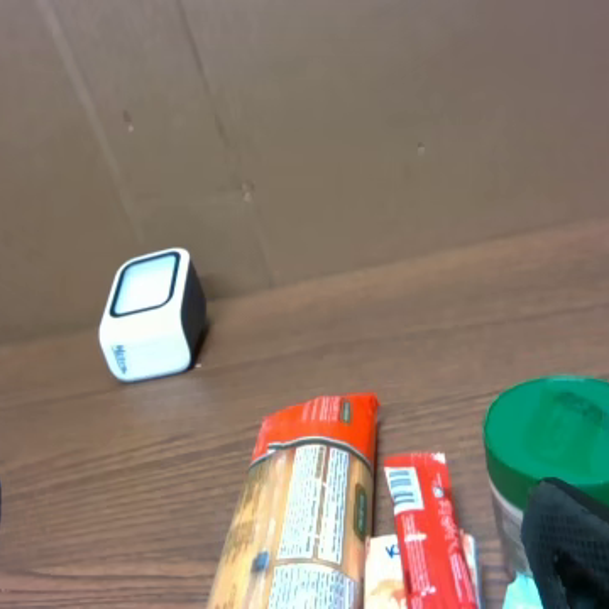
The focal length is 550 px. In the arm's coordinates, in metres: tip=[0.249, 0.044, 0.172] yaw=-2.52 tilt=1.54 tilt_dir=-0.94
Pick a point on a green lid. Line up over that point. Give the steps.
Green lid: pixel (570, 430)
Going straight down, the gripper lands: below the image
Offset right in the image ≈ 0.096 m
Offset up in the image ≈ 0.106 m
Image right, in the arm's axes = (cos(yaw), sin(yaw)) = (cos(-2.52), sin(-2.52)) = (-0.813, -0.582)
Image up, in the arm's axes = (-sin(yaw), cos(yaw)) = (0.582, -0.813)
Move = offset right · image right + offset up · image up = 0.096 · (-0.813, -0.582) + 0.106 · (0.582, -0.813) = (-0.016, -0.142) m
Target = tip + move = (0.249, 0.044) + (-0.016, -0.142) = (0.233, -0.098) m
Distance to move = √((-0.016)² + (-0.142)²) = 0.143 m
Lined up before the move (within 0.02 m)? 0.143 ≥ 0.02, so no
